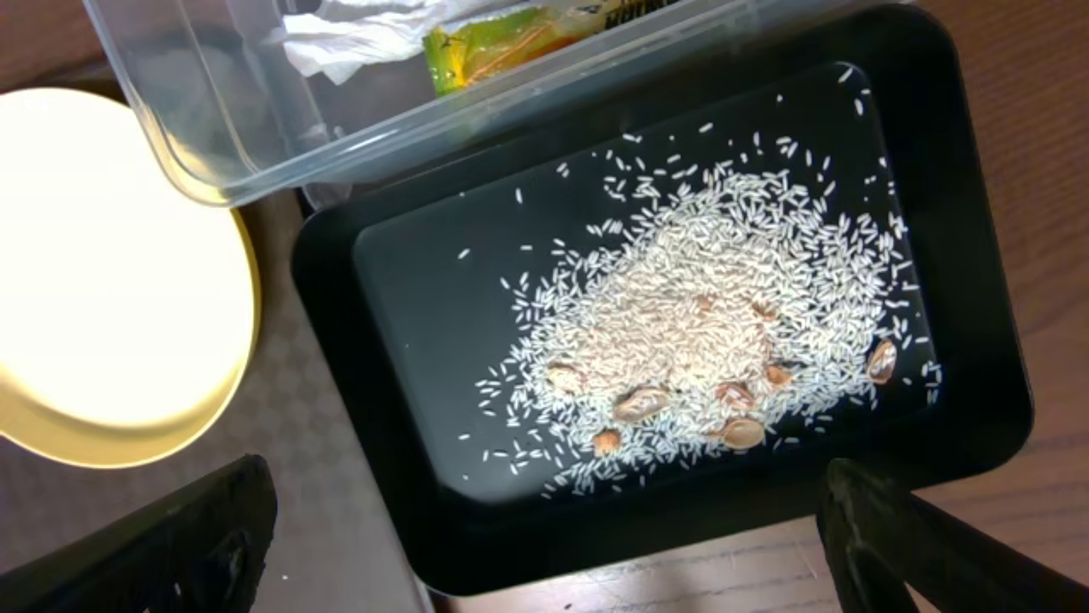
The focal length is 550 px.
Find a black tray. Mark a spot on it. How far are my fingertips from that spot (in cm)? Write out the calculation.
Where the fingertips would meet: pixel (538, 506), depth ~ 9.5 cm
Black tray: pixel (392, 290), depth ~ 27.2 cm
Forward = object depth - fingertip depth = 27.2 - 9.5 = 17.7 cm
Right of the fingertips ~ -7.2 cm
Down from the fingertips ~ -4.2 cm
Total distance = sqrt(forward**2 + right**2 + down**2) = sqrt(17.7**2 + (-7.2)**2 + (-4.2)**2) = 19.6 cm
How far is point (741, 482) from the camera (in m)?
0.267
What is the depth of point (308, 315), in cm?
23.6
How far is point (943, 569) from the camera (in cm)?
6.7
